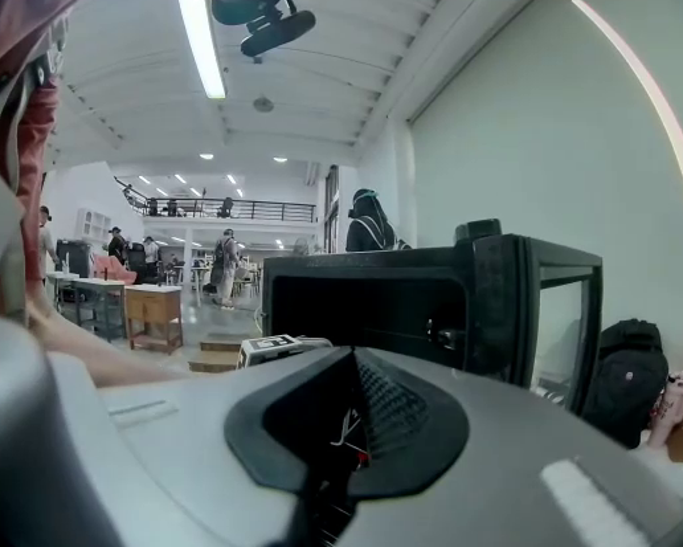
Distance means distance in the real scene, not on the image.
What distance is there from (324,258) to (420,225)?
160.8 cm

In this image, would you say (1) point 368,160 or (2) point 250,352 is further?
(1) point 368,160

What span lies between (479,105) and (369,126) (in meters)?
1.489

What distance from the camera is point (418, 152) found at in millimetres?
1598

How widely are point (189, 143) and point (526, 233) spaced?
3.770m

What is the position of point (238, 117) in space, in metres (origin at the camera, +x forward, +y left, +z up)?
(1.944, 1.346, 1.940)

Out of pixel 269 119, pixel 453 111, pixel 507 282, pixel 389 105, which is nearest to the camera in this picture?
pixel 507 282

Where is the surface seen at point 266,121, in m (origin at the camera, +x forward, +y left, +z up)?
(2.076, 1.003, 1.937)

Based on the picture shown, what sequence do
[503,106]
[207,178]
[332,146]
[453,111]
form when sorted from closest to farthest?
[503,106], [453,111], [332,146], [207,178]

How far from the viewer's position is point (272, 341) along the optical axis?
24.5 centimetres

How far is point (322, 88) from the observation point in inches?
62.53

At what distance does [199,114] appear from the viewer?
1.733 metres

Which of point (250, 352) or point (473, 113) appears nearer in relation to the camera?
point (250, 352)

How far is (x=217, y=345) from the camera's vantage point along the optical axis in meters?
1.884

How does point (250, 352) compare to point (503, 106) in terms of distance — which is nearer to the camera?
point (250, 352)

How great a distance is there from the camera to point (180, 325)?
78.37 inches

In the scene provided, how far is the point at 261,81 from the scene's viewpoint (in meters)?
1.436

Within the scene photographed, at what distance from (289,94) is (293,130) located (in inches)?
25.27

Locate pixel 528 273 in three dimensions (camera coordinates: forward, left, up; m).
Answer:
(0.102, -0.124, -0.003)

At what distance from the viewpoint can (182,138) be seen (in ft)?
6.702

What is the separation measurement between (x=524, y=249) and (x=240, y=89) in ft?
8.833

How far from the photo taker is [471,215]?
1.124m

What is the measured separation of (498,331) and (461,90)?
1.843m
